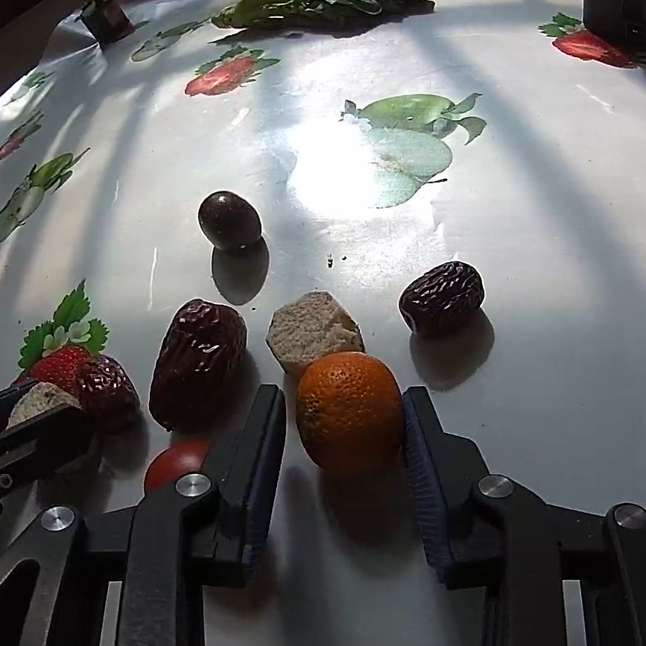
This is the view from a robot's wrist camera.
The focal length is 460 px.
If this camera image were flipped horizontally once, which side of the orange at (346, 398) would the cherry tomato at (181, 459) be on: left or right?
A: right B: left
A

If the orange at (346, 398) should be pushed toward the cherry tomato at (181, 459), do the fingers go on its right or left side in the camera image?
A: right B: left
A

